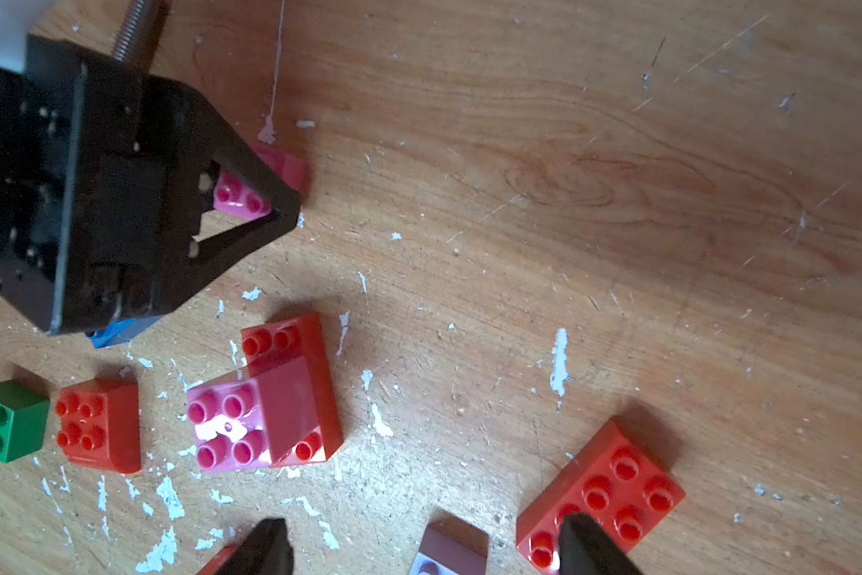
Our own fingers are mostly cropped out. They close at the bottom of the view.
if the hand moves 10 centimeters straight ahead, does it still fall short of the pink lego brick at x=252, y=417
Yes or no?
No
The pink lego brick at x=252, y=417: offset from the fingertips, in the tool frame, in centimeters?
It's 7 centimeters to the left, 2 centimeters down and 6 centimeters forward in the gripper's frame.
